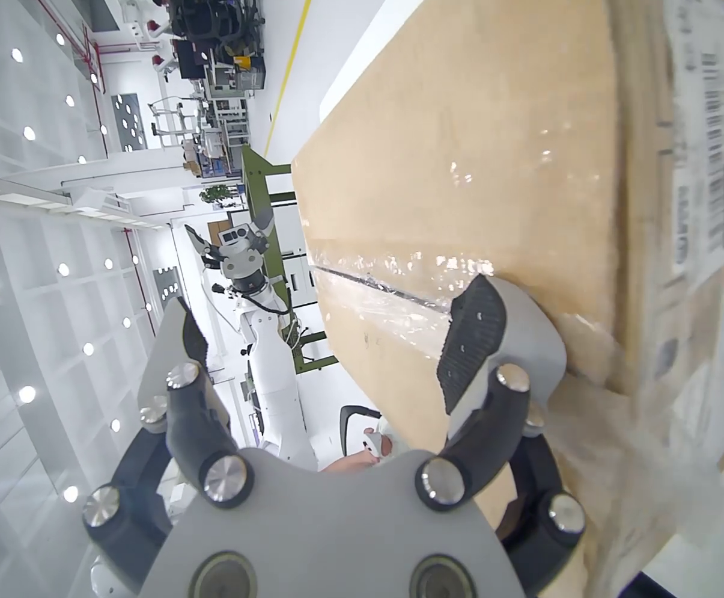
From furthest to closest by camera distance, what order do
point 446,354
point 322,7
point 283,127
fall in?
point 283,127 > point 322,7 > point 446,354

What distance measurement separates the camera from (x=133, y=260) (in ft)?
20.804

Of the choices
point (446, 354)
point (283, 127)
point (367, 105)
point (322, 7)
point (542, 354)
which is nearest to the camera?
point (542, 354)

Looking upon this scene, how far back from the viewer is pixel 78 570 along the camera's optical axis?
3494 mm

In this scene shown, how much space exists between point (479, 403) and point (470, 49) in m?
0.099

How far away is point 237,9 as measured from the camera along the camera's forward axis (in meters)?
2.834

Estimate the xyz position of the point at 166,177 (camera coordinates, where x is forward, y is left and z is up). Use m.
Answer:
(5.266, 3.895, 2.394)

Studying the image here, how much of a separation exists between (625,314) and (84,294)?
6.915 metres

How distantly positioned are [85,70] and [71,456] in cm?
685.5

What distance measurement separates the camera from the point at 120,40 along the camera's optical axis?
440.5 centimetres

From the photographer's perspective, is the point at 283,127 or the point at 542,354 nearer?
the point at 542,354

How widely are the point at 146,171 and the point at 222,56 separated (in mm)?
3124

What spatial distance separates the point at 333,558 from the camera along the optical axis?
0.048m

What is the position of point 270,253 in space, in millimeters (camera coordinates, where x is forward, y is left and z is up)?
(842, 276, 134)

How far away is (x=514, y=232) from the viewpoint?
8.5cm

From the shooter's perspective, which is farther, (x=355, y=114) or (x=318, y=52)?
(x=318, y=52)

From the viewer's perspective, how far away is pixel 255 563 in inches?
1.83

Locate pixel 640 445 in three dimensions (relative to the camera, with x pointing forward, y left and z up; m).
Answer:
(0.072, -0.073, -0.038)

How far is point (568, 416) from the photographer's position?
86mm

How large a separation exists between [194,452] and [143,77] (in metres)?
7.571

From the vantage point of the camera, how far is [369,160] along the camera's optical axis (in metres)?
0.149

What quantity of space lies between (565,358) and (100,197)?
7.120m

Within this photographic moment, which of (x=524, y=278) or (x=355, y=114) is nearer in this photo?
(x=524, y=278)
